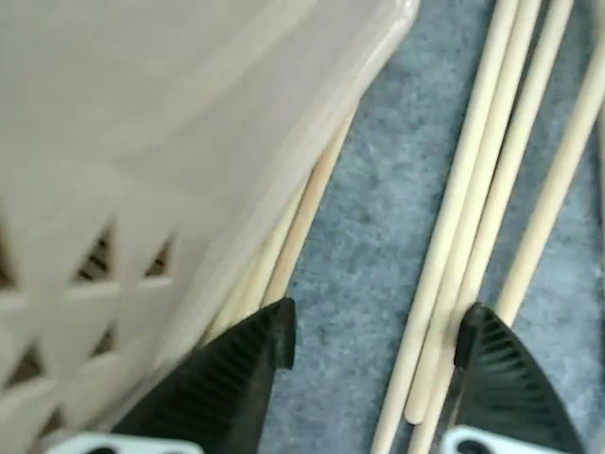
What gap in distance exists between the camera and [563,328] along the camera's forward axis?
0.133 m

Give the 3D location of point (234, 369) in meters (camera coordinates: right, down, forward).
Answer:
(-0.018, 0.032, 0.098)

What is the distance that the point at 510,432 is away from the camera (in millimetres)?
77

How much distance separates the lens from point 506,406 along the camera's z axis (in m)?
0.083

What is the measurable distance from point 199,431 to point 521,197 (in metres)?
0.108

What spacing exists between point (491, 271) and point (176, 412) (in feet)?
0.319

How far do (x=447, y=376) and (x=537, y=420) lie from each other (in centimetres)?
5.3

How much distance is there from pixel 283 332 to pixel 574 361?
0.095m

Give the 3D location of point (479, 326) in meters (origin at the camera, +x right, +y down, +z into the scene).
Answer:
(0.041, 0.025, 0.107)

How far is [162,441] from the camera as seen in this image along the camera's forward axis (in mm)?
78

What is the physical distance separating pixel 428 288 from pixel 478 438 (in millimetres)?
61

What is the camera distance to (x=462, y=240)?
5.08 inches

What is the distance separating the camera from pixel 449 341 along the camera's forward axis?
13.2 centimetres

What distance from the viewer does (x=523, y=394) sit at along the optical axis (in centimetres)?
8.6

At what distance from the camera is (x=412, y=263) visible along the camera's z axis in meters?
0.134

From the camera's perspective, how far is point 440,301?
5.16 inches

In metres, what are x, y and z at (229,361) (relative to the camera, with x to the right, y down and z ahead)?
(-0.020, 0.031, 0.100)
